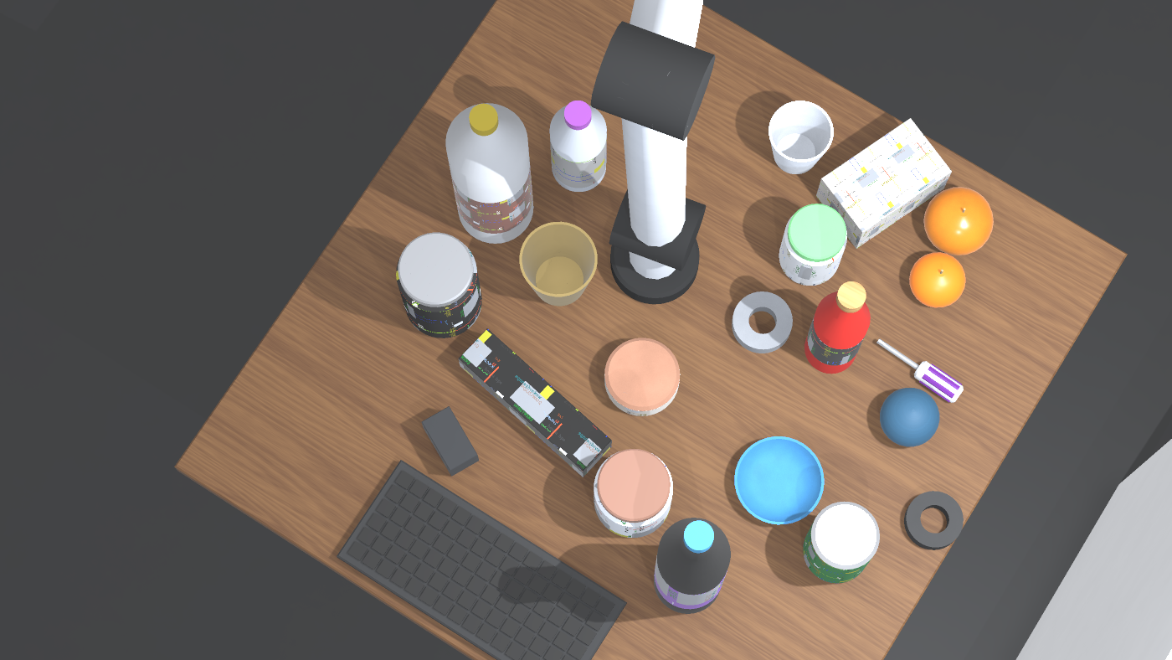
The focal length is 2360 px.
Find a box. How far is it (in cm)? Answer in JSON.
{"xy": [535, 402], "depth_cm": 264.5}
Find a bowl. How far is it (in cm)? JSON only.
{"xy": [778, 480], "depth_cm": 265.6}
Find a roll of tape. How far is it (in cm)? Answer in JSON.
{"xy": [767, 306], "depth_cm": 269.1}
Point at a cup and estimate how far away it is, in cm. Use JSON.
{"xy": [799, 136], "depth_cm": 275.8}
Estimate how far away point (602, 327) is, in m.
2.71
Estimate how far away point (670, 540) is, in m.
2.43
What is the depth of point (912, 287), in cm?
268.0
